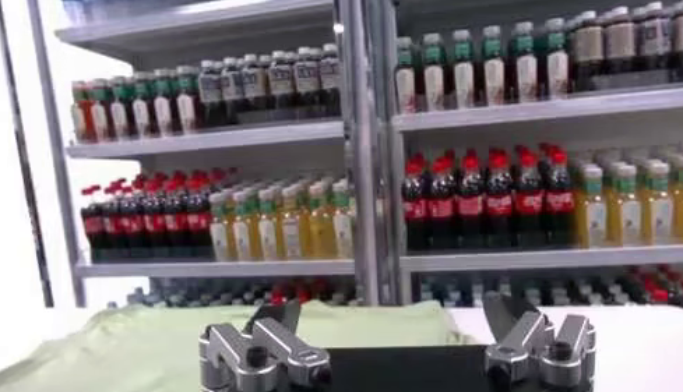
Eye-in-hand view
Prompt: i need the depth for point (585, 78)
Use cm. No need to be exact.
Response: 107 centimetres

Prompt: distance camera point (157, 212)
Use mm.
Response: 1396 millimetres

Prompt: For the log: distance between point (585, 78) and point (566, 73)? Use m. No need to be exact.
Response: 0.05 metres

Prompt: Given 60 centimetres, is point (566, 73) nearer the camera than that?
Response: no

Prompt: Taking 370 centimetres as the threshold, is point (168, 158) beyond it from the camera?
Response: no

